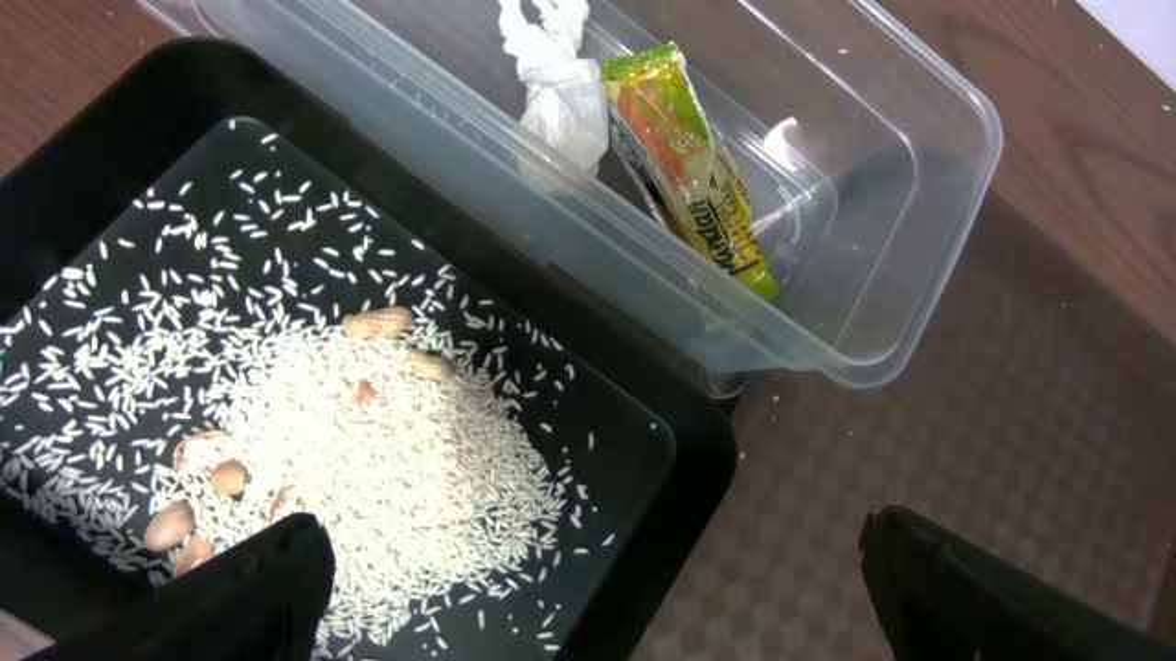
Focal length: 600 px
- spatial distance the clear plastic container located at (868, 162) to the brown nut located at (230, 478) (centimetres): 30.6
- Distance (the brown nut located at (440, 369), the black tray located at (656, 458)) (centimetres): 10.6
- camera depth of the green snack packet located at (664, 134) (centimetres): 27.6
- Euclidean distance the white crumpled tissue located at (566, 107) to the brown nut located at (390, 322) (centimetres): 11.7
